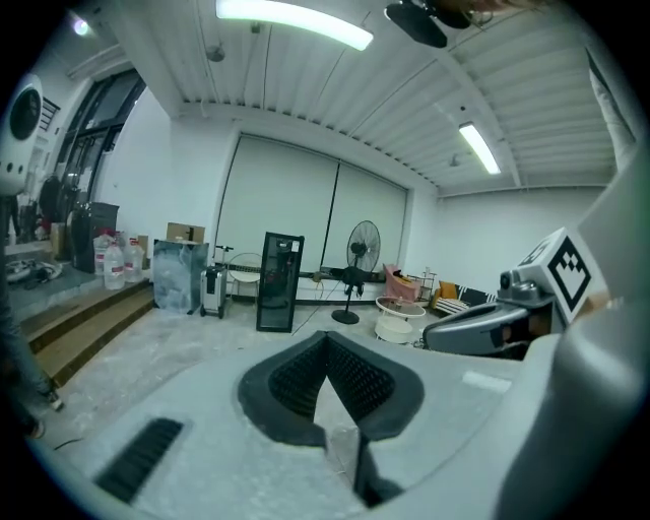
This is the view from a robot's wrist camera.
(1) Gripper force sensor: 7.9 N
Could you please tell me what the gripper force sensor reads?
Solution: 7.9 N
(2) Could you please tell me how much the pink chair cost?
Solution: Sorry, the photo can't show that.
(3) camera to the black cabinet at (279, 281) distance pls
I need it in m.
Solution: Estimated at 1.5 metres.
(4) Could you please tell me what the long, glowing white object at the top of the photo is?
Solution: It is a ceiling light.
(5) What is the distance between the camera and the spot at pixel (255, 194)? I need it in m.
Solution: 2.3 metres or so.
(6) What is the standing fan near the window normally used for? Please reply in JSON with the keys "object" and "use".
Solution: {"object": "standing fan", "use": "moving air to cool people or a room"}
